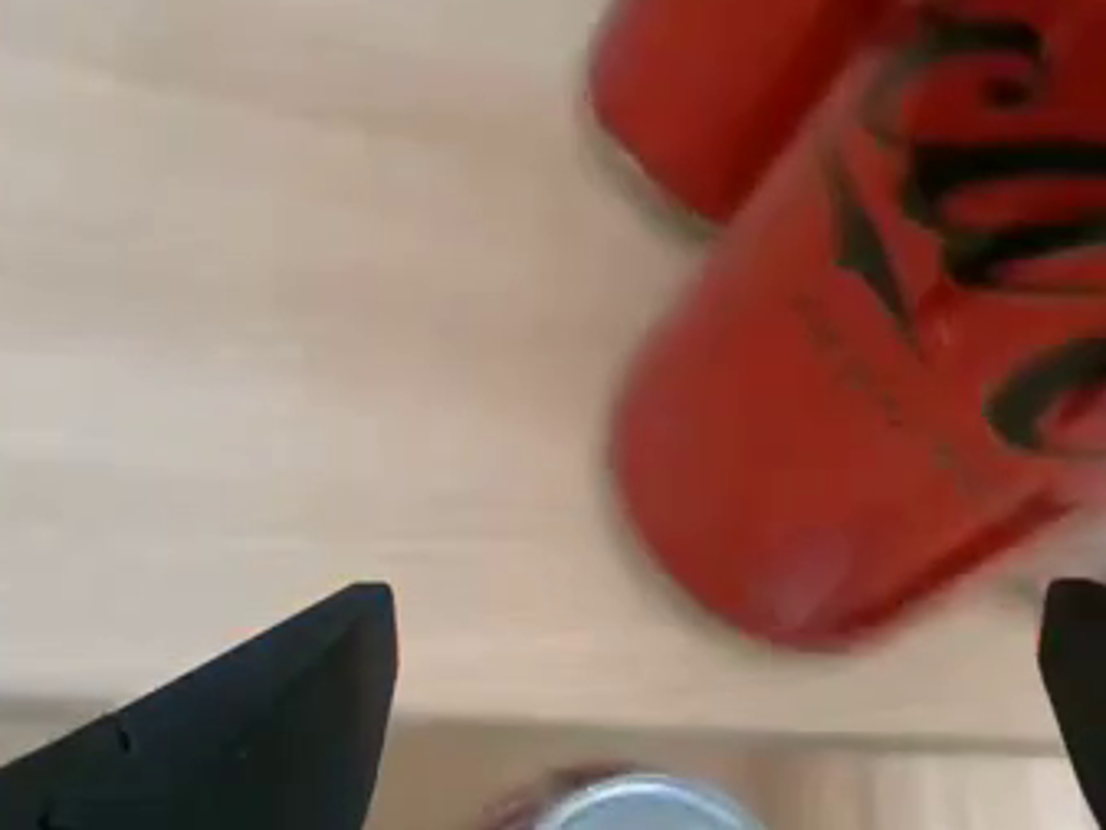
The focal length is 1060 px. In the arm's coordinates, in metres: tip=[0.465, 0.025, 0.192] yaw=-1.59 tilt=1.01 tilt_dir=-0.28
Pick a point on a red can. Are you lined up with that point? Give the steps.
Red can: at (1071, 231)
Spot straight below the gripper: (557, 764)
Error right in the image ≈ 0.021 m
Error up in the image ≈ 0.029 m
Image right, in the arm's axes = (cos(yaw), sin(yaw)) = (cos(-1.59), sin(-1.59)) = (-0.019, -1.000)
Image up, in the arm's axes = (-sin(yaw), cos(yaw)) = (1.000, -0.019)
Move = error right * image right + error up * image up = 0.021 * (-0.019, -1.000) + 0.029 * (1.000, -0.019) = (0.029, -0.022) m
Target = tip + move = (0.465, 0.025) + (0.029, -0.022) = (0.494, 0.003) m
Distance to move = sqrt(0.029^2 + (-0.022)^2) = 0.036 m
Lined up (within 0.02 m)? 0.036 >= 0.02, so no
